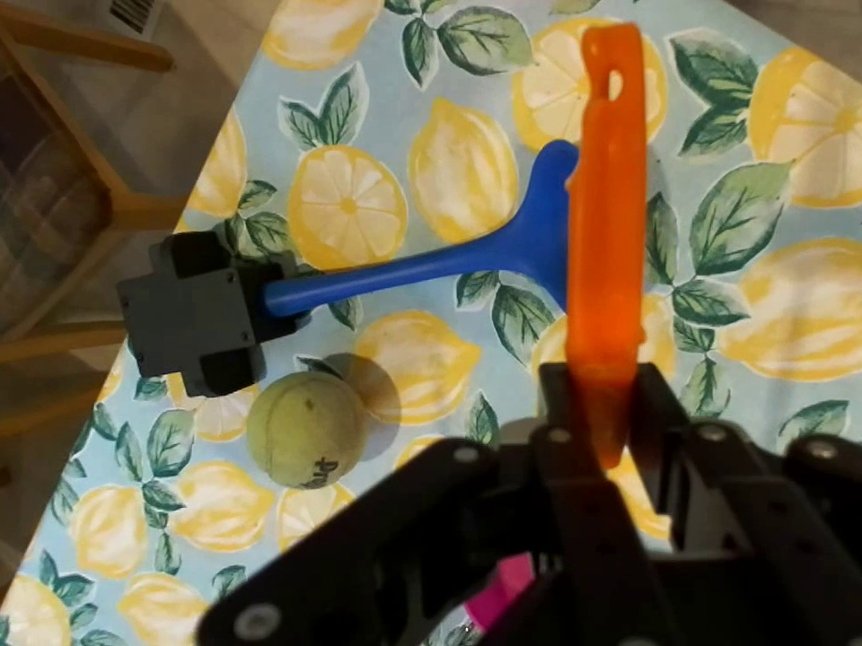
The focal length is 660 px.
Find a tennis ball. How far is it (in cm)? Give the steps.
Location: (305, 433)
Edges: (246, 437), (365, 424)
Apparent size = sqrt((365 - 246)**2 + (437 - 424)**2) = 120 px
Actual size ~ 6.3 cm
Depth = focal length * actual size / apparent size = 660 * 6.3 / 120 = 34.6 cm
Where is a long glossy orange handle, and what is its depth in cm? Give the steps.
Location: (609, 180)
Edges: (569, 245), (642, 246)
Apparent size = sqrt((642 - 569)**2 + (246 - 245)**2) = 73 px
Actual size ~ 1.7 cm
Depth = focal length * actual size / apparent size = 660 * 1.7 / 73 = 15.4 cm
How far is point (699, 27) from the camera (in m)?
0.310
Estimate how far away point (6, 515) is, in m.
1.627
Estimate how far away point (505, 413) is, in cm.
37.3
